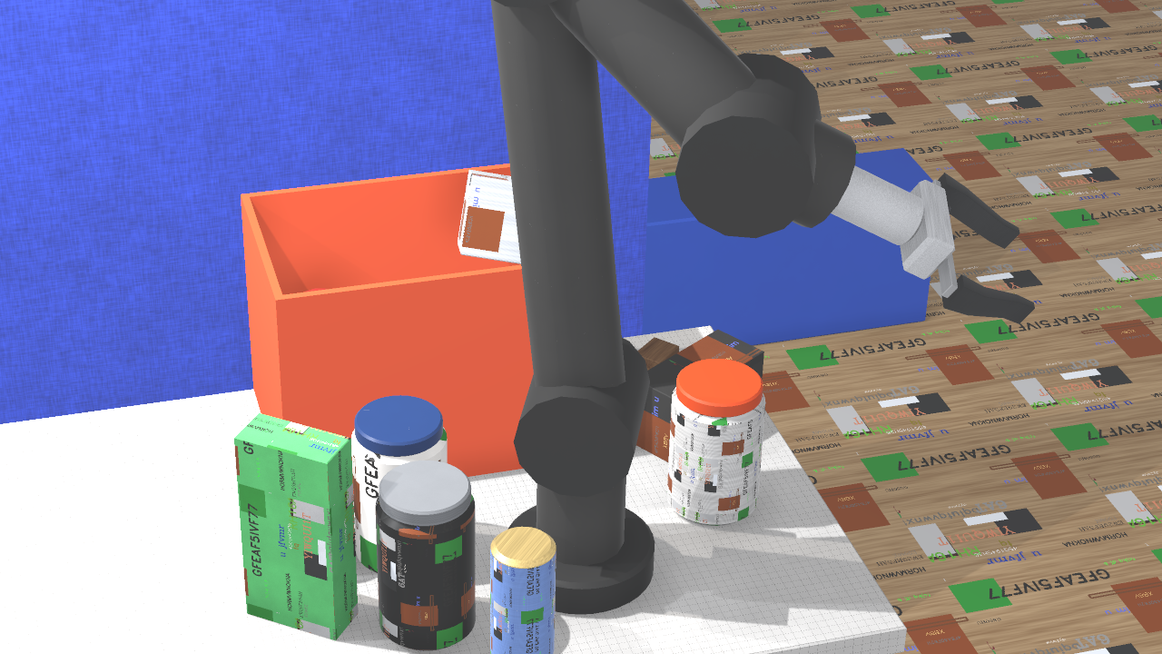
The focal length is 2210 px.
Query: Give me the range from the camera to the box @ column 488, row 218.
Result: About 2.02 m.
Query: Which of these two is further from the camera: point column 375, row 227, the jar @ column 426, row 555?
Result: point column 375, row 227
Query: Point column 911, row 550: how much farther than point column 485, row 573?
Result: It's 1.46 m farther away.
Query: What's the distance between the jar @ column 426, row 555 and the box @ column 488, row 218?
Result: I'd say 0.36 m.
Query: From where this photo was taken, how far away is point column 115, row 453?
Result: Roughly 2.11 m.
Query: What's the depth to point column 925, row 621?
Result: Maybe 3.28 m.
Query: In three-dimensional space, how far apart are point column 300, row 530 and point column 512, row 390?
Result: Estimated: 0.30 m.
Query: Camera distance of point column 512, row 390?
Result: Looks like 2.05 m.
